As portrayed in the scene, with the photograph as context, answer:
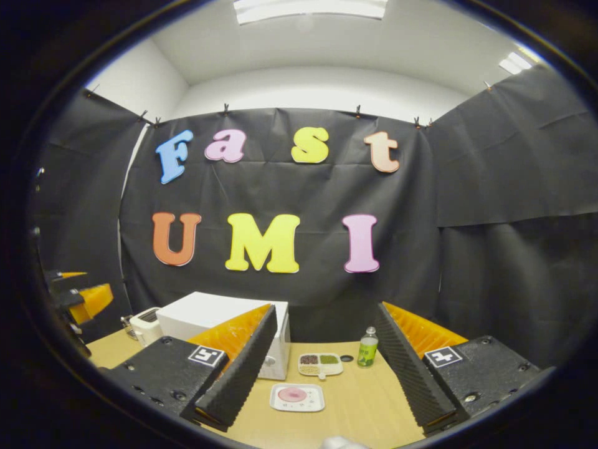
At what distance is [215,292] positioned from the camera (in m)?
0.895

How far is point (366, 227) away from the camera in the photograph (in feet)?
3.052

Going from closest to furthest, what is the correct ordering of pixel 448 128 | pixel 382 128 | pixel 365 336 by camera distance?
pixel 365 336, pixel 448 128, pixel 382 128

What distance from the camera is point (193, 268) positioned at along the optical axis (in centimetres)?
89.9

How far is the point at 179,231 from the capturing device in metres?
0.913

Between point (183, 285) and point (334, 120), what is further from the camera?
point (334, 120)

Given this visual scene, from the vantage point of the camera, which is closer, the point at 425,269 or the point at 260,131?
the point at 425,269

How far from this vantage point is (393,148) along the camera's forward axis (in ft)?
3.270

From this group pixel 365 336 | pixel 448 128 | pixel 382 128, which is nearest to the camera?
pixel 365 336

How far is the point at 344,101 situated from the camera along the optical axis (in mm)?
1080

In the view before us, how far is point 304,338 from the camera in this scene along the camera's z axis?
0.857 metres

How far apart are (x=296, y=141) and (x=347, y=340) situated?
48.67 inches

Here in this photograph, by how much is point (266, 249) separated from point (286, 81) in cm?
138.9

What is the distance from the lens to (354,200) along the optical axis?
0.963 m

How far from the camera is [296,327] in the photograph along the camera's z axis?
2.849 feet

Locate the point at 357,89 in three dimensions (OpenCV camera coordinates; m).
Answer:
(0.387, -1.143, 1.102)

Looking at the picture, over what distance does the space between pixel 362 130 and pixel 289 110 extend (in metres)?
0.468

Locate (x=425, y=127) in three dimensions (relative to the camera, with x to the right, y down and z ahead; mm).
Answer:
(832, -769, 1003)

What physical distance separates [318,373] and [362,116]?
1510 mm

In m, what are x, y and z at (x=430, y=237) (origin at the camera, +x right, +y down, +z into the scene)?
(0.706, 0.080, 0.905)

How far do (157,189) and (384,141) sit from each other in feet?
4.360

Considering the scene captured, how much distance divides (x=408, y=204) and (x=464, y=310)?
713 mm

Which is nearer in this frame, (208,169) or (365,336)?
(365,336)
